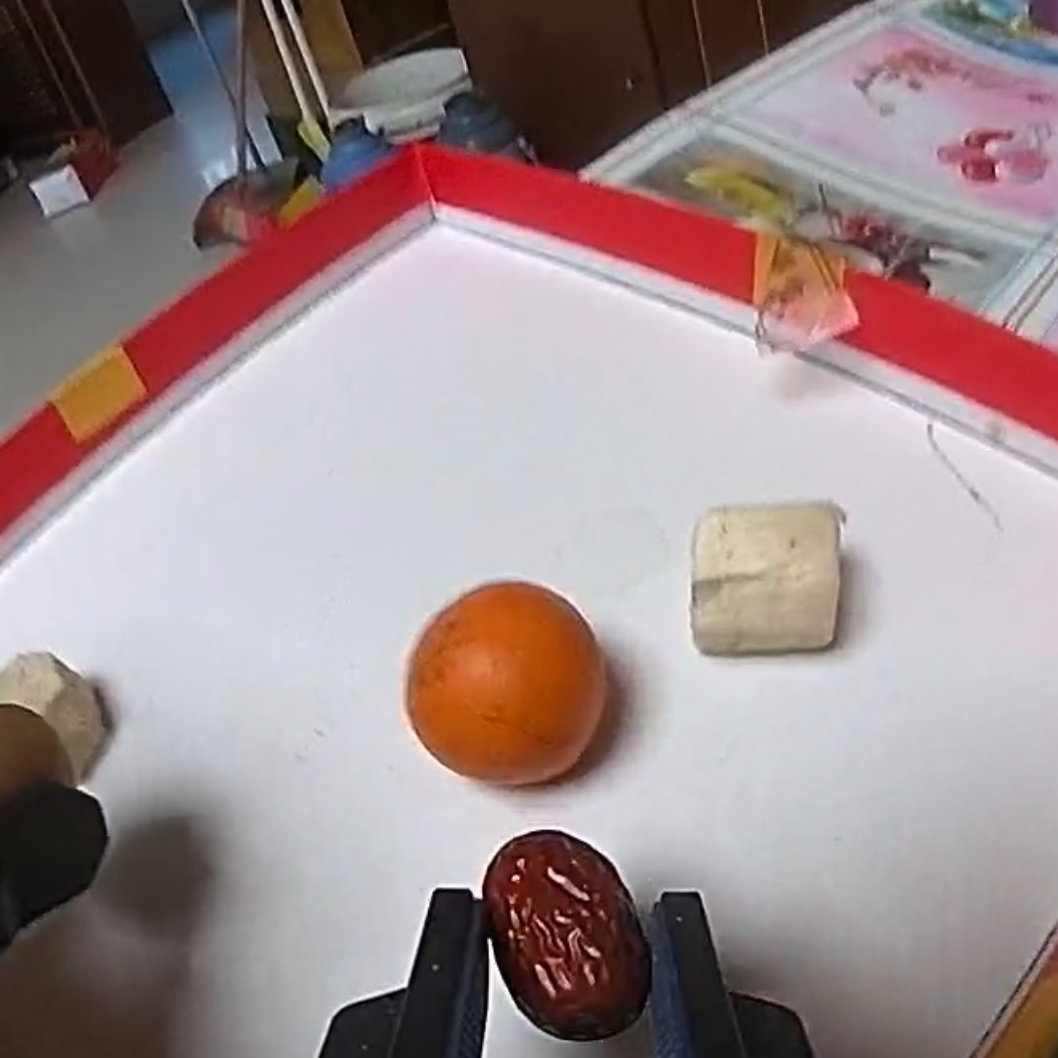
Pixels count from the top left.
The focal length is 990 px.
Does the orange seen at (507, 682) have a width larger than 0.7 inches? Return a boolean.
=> true
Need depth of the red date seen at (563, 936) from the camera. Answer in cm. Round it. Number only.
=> 11
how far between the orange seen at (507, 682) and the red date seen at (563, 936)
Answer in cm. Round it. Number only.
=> 5
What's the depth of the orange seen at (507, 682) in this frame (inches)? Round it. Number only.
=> 6
